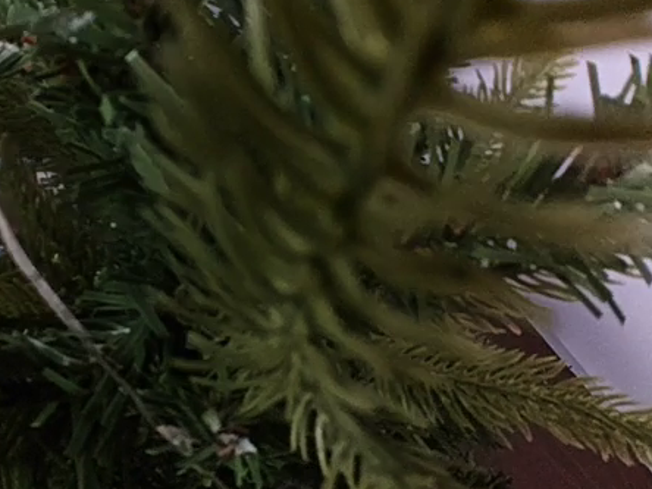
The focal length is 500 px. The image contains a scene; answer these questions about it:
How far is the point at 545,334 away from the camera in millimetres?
572

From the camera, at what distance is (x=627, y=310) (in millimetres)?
485

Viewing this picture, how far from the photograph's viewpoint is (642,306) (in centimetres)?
46.8

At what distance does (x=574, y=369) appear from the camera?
0.547 meters
